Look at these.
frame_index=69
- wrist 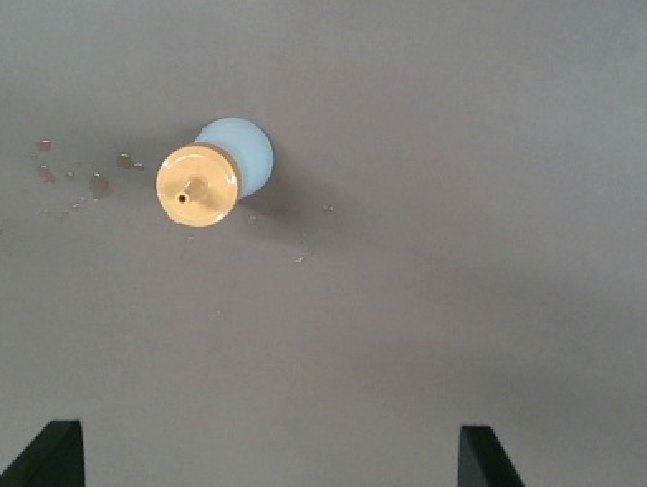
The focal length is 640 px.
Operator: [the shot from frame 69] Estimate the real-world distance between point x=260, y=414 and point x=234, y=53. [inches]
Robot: That's roughly 13 inches.
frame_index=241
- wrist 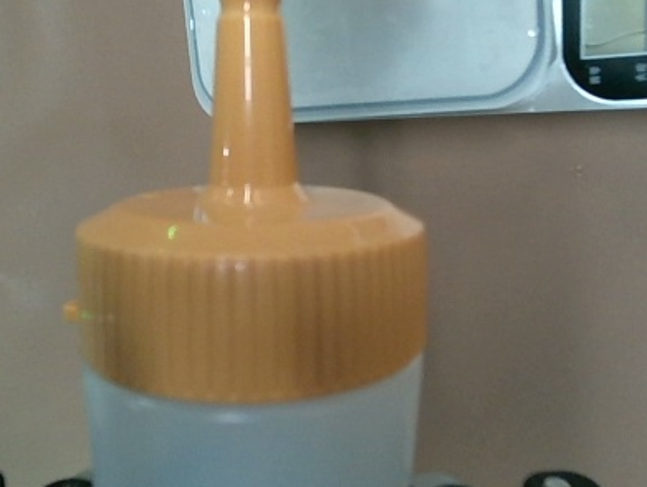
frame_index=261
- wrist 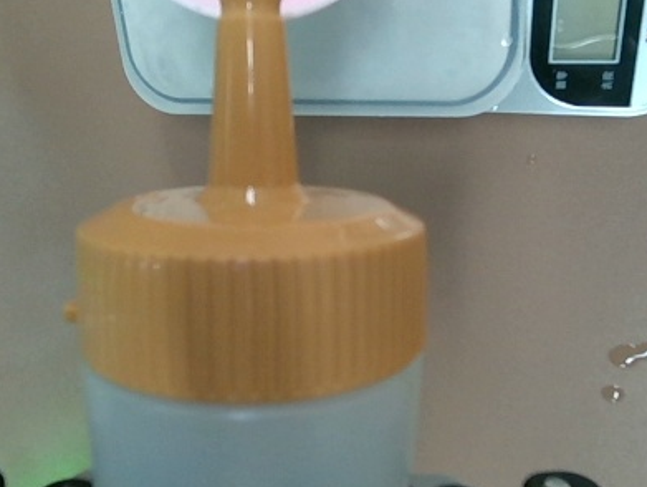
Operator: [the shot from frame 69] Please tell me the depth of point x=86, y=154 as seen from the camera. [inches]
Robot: It's about 22 inches away.
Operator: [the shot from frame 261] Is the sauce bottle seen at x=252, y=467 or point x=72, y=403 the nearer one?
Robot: The sauce bottle seen at x=252, y=467 is nearer the lens.
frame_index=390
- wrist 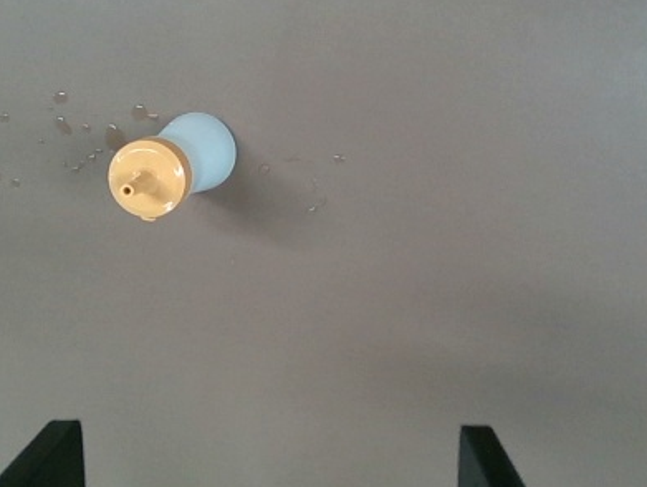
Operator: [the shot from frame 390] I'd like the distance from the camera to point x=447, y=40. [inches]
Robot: Somewhere near 22 inches.
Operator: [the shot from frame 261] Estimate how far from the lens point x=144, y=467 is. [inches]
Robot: The depth is 3 inches.
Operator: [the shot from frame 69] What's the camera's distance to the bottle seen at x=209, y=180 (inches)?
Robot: Somewhere near 16 inches.
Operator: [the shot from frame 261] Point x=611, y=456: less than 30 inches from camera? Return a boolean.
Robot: True
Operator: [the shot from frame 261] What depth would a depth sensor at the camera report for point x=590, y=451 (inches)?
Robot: I'd estimate 12 inches.
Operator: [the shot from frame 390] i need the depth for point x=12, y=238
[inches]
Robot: The camera is 24 inches from point x=12, y=238.
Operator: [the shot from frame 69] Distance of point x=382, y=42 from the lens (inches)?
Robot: Point x=382, y=42 sits about 21 inches away.
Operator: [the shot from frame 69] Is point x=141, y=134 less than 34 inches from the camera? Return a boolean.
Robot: True
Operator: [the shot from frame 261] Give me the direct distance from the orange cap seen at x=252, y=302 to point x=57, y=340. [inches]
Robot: About 13 inches, straight-line.
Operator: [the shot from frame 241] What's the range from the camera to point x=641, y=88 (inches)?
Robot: Estimated at 8 inches.
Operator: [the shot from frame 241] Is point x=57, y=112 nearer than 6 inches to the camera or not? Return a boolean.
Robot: False
